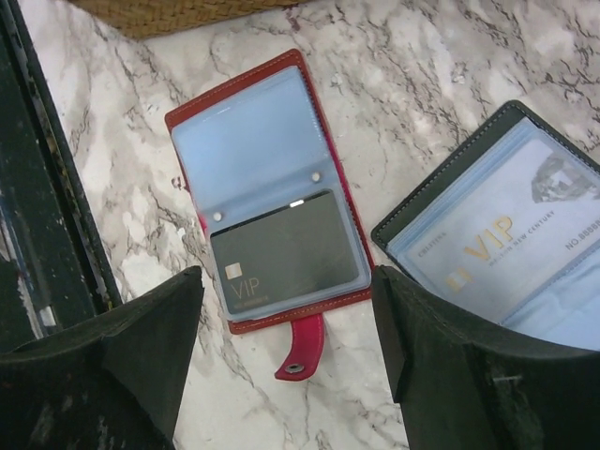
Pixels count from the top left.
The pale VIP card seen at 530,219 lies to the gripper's right.
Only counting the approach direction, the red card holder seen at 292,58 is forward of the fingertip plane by 145 mm.
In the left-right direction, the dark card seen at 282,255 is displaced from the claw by 6 mm left.
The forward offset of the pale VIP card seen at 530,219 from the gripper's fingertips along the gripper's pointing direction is 36 mm.
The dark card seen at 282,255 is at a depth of 221 mm.
